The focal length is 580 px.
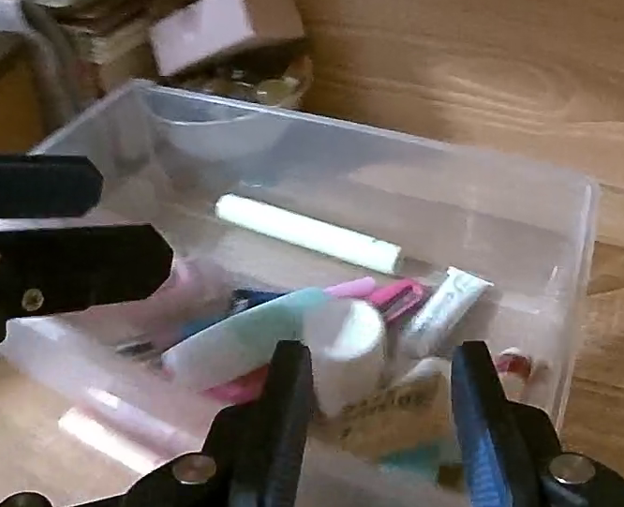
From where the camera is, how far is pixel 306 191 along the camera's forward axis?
1.001 ft

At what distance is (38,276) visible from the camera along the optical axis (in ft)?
0.363

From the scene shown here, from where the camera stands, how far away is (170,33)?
32.7 centimetres

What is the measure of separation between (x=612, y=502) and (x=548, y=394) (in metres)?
0.091

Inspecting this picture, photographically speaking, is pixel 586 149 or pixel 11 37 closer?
pixel 11 37

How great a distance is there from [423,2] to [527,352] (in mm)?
213

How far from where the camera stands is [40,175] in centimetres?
15.2

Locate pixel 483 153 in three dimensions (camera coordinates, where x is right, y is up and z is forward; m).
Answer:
(0.075, 0.044, 0.245)

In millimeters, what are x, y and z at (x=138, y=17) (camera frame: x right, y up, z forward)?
(-112, 145, 330)

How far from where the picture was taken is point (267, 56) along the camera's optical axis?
13.79 inches

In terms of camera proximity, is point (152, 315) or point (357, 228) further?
point (357, 228)

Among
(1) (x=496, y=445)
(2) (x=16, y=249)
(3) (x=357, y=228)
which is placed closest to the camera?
(1) (x=496, y=445)

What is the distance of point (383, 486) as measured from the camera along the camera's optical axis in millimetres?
140

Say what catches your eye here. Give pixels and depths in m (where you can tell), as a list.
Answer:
- mint-and-white bottle (247, 337): 0.214 m
- clear plastic bin (566, 197)
- small white tube (449, 305): 0.268 m

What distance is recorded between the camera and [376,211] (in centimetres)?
29.1

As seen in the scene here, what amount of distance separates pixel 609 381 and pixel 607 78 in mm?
178

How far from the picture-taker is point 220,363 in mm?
209

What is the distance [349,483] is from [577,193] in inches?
6.23
